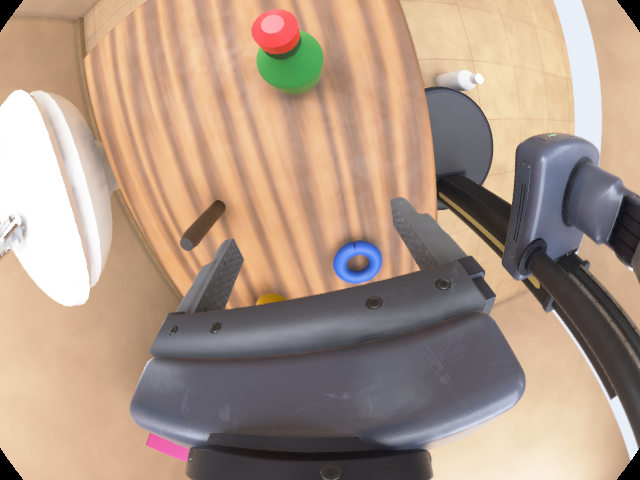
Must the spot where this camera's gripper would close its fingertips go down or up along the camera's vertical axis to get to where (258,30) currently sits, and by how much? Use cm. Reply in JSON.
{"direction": "up", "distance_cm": 13.8}

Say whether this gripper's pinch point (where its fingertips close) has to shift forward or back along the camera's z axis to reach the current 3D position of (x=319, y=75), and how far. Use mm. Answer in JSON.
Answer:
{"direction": "forward", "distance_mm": 76}

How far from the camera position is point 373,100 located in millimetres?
290

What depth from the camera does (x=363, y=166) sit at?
34.3 centimetres

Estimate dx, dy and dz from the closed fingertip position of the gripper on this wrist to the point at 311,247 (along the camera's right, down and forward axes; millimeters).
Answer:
(-10, 20, 262)

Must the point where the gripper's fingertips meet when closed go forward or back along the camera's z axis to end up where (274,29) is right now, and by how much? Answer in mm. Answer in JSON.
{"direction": "back", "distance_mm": 49}

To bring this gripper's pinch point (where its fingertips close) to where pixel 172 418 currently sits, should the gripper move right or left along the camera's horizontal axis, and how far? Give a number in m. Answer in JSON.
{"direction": "left", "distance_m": 0.032}

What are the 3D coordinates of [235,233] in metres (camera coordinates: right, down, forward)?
(-0.154, -0.012, 0.400)

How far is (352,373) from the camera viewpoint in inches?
1.71

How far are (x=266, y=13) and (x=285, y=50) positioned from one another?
35mm

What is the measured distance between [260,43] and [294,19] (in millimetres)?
30

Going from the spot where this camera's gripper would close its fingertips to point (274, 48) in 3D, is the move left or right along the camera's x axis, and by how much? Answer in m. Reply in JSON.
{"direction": "left", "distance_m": 0.027}

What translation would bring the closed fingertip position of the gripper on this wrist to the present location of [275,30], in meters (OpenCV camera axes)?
(-0.024, -0.135, -0.049)

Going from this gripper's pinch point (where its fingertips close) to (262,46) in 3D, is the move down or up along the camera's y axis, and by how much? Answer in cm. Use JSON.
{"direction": "up", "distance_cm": 13.3}

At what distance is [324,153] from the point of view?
33.2 cm

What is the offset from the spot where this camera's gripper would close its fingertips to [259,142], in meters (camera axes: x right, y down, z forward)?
(-0.086, -0.142, 0.164)

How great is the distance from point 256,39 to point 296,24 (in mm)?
30

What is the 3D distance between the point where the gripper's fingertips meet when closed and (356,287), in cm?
9.2

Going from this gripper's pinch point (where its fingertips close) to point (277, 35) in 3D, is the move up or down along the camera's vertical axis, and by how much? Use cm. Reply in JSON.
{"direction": "up", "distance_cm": 13.3}

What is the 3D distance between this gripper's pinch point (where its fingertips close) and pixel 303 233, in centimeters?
24.8
